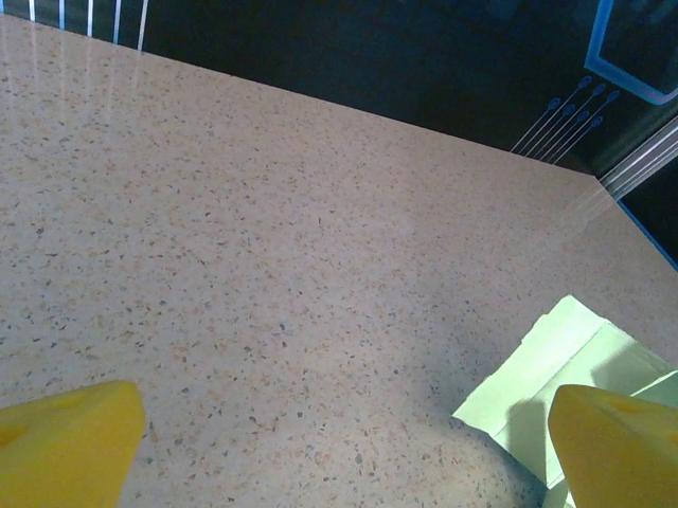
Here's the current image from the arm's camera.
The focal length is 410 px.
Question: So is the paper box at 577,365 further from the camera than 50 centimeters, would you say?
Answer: no

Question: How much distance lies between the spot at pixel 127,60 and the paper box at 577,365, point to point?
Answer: 39.0 centimeters

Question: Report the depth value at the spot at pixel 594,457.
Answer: 7.8 centimeters

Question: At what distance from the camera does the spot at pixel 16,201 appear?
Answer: 21.8 centimeters

